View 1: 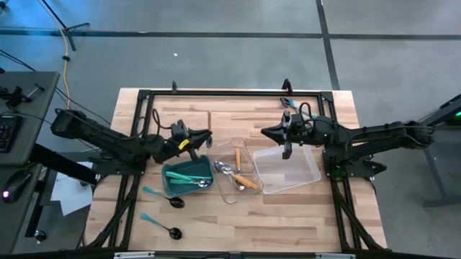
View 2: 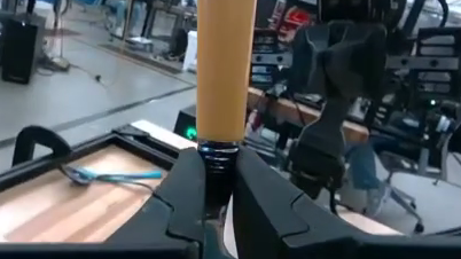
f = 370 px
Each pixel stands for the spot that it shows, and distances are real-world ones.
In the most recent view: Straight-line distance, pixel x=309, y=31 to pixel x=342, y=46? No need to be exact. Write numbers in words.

Four centimetres.

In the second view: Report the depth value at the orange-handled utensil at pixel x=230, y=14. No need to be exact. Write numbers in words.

Nine centimetres.

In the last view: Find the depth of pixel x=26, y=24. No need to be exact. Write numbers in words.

Three hundred twenty-three centimetres.

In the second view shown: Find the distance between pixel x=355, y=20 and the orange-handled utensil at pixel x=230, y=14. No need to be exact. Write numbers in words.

Twenty-nine centimetres.

